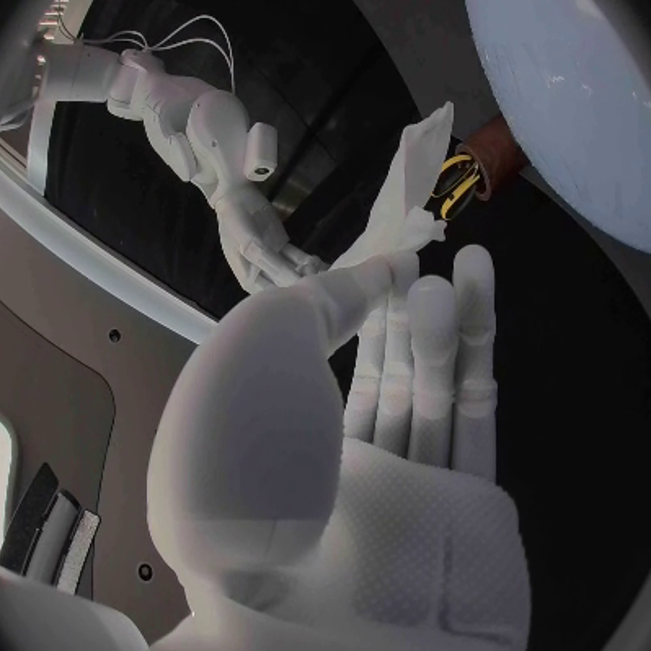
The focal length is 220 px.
Range to the surface at x=194, y=286? I need it in metres. Digits only.
1.44
Depth estimate for the surface at x=163, y=237, please. I need it in metres. Digits only.
1.14
Find the depth of the surface at x=208, y=305. I need it in metres. Digits only.
1.57
How far does the surface at x=163, y=340 lie from the point of view of this shot? I need it in metres. Digits only.
1.25
What's the depth of the surface at x=185, y=217 in this frame? I need it in metres. Digits only.
1.09
